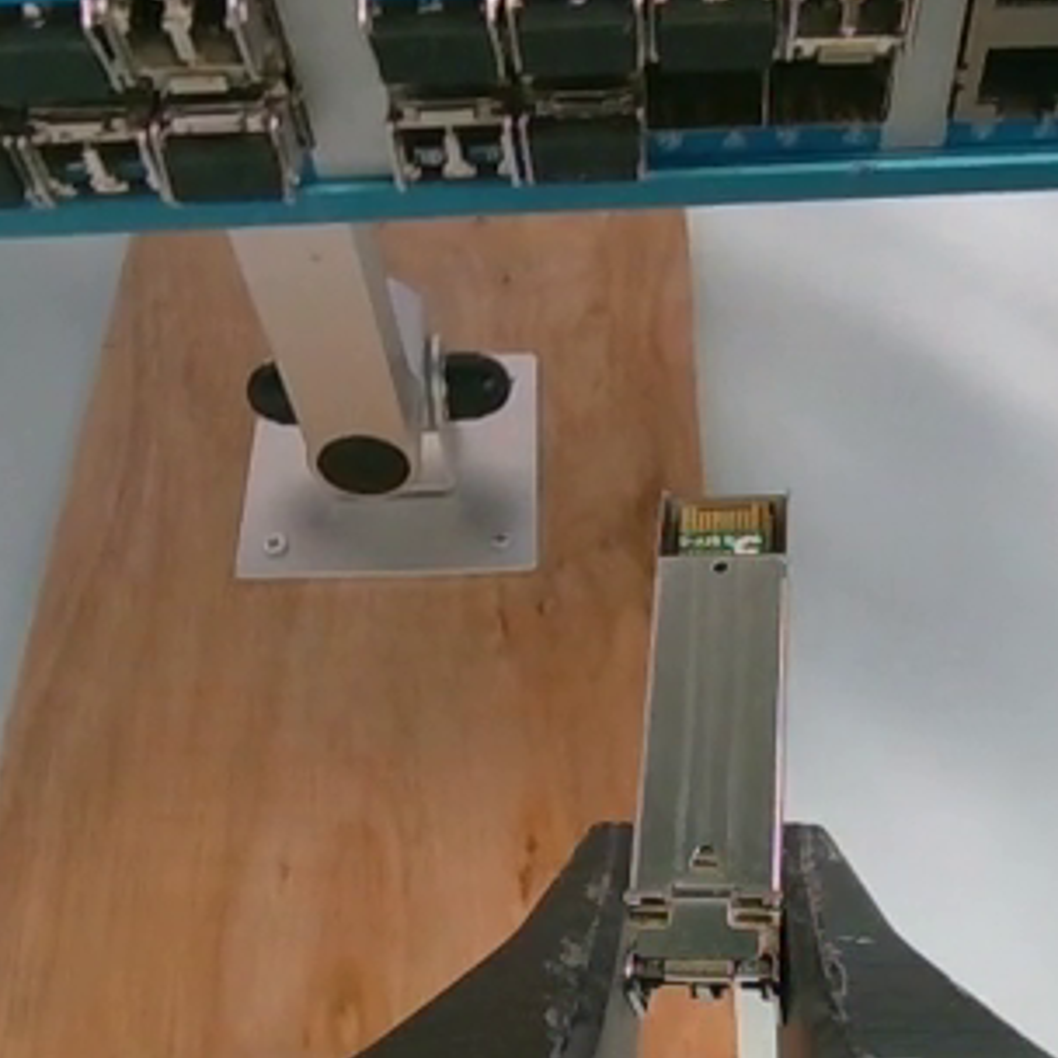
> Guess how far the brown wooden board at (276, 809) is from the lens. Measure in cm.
about 40.6 cm
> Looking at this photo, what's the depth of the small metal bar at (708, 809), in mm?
about 128 mm
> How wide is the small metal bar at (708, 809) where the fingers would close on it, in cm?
about 1.3 cm
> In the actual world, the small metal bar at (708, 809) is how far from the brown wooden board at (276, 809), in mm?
about 309 mm
